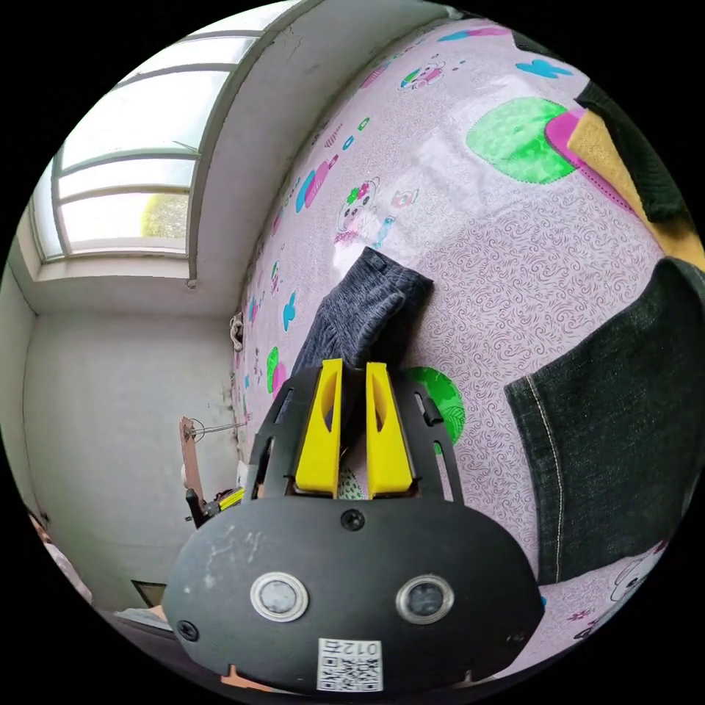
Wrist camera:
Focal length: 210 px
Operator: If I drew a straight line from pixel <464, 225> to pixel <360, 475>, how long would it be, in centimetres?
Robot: approx. 34.8 centimetres
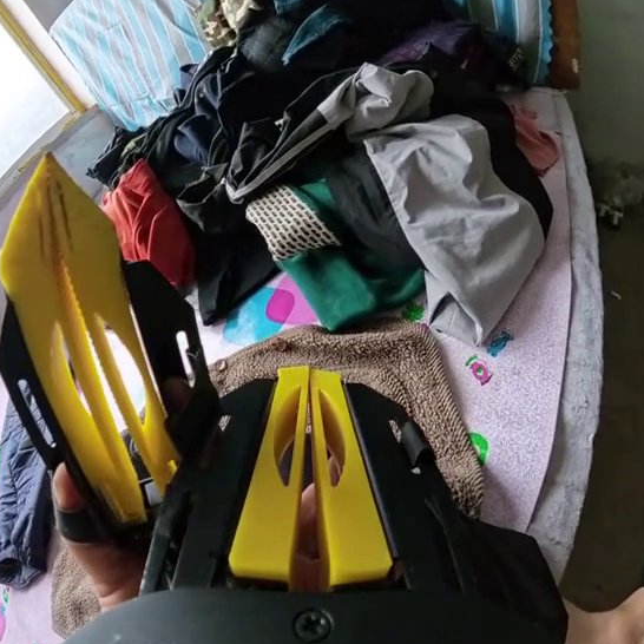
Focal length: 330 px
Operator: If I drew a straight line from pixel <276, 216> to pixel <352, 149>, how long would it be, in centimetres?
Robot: approx. 19.8 centimetres
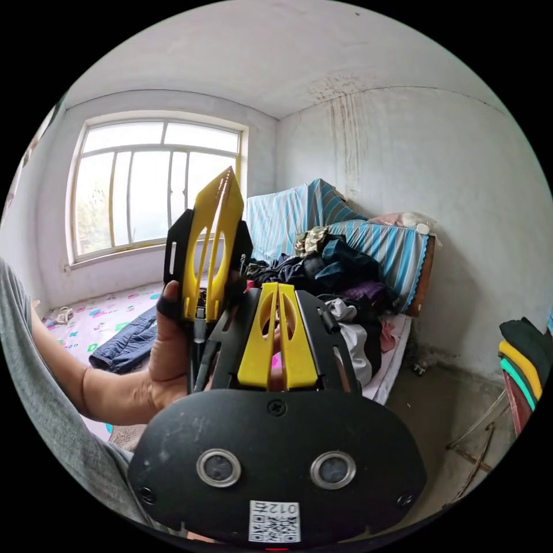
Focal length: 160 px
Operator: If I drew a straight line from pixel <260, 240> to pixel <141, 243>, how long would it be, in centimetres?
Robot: approx. 191.8 centimetres
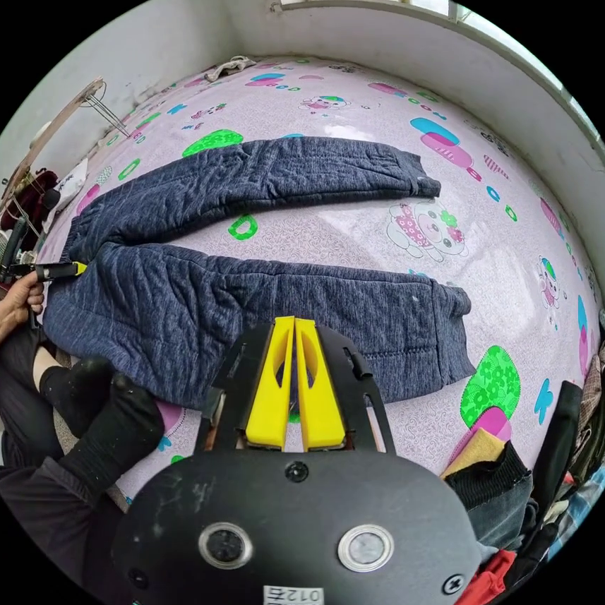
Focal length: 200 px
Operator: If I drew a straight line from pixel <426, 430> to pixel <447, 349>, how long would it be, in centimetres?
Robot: approx. 10.7 centimetres
